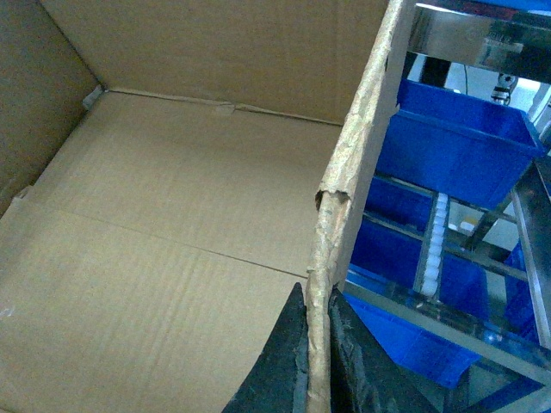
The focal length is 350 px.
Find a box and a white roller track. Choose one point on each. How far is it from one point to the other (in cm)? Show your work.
Box: at (155, 257), depth ≈ 27.9 cm
White roller track: at (430, 249), depth ≈ 70.1 cm
Difference in the image plane ≈ 41.1 cm
Depth difference = 70.1 - 27.9 = 42.2 cm
Total distance = √(difference in the image plane² + depth difference²) = √(41.1² + 42.2²) = 58.9 cm
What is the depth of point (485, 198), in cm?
81.2
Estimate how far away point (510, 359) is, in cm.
49.8
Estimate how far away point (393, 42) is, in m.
0.122
